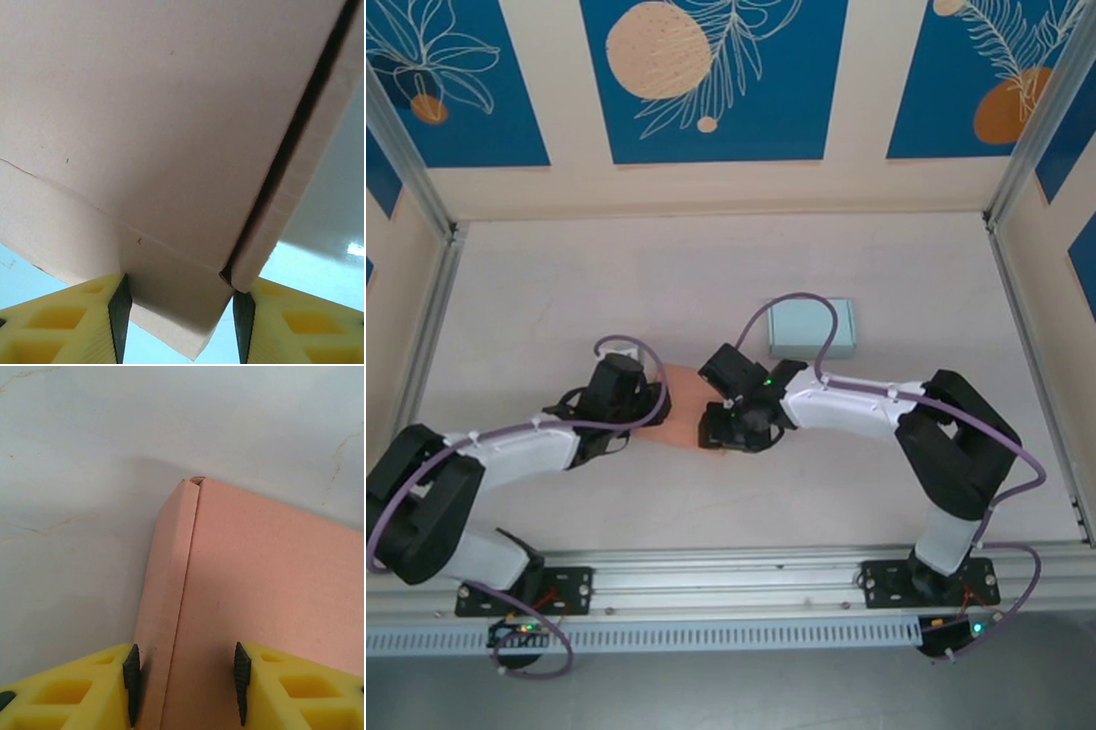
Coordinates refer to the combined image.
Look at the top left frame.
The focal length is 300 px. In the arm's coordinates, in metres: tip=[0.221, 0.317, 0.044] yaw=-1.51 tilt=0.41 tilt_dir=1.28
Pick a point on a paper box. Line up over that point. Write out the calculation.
Paper box: at (134, 114)
Going straight down, the gripper lands at: (182, 288)
Error right in the image ~ -0.011 m
Error up in the image ~ 0.055 m
Image right, in the arm's axes = (cos(yaw), sin(yaw)) = (cos(-1.51), sin(-1.51)) = (0.061, -0.998)
Image up, in the arm's axes = (-sin(yaw), cos(yaw)) = (0.998, 0.061)
Move = error right * image right + error up * image up = -0.011 * (0.061, -0.998) + 0.055 * (0.998, 0.061) = (0.054, 0.014) m
Goal = tip + move = (0.221, 0.317) + (0.054, 0.014) = (0.275, 0.331) m
Length of the move = sqrt(0.054**2 + 0.014**2) = 0.056 m
Lined up already (within 0.02 m)? 0.056 >= 0.02, so no
